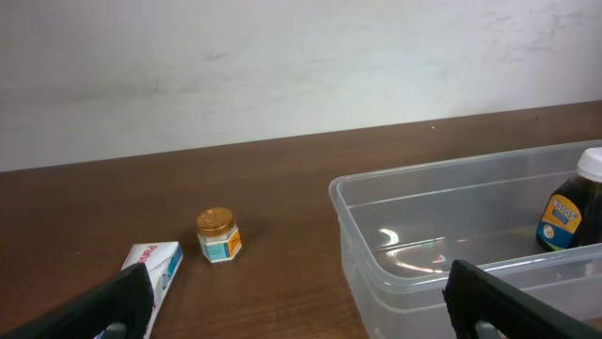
<question>Sweeping your eyes across from the right edge, would the box at pixel (429, 215) be seen before or after the midpoint?</question>
<answer>before</answer>
<question>Coming at the jar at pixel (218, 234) from the side opposite the bottle at pixel (569, 229): is that the right or left in the camera image?</question>
<answer>left</answer>
<question>If this image were projected onto a thin translucent screen, which side of the jar would the bottle at pixel (569, 229) seem to be on, left or right, to someone standing beside the projector?</question>
<answer>right</answer>
<question>If the box at pixel (429, 215) were pushed directly toward the centre of the photo, which way would it move in the image, right or left?</question>
<answer>left</answer>
